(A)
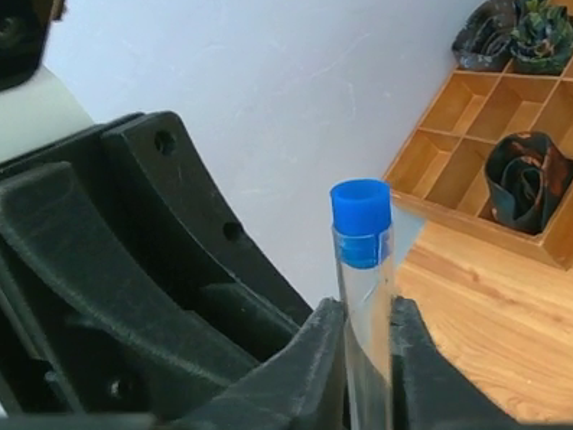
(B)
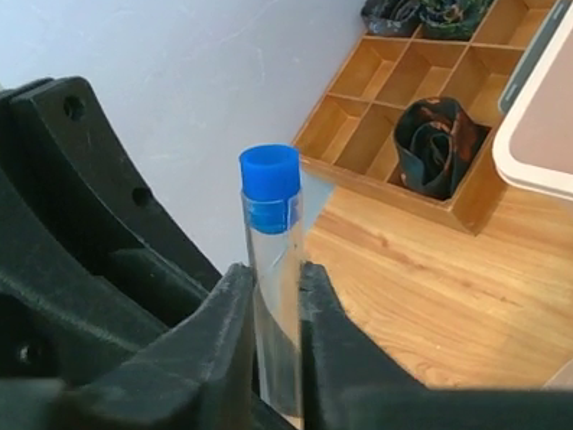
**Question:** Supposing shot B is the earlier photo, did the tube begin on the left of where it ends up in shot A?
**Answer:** yes

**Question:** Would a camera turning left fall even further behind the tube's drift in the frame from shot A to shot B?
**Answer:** no

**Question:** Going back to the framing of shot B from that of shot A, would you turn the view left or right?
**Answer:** right

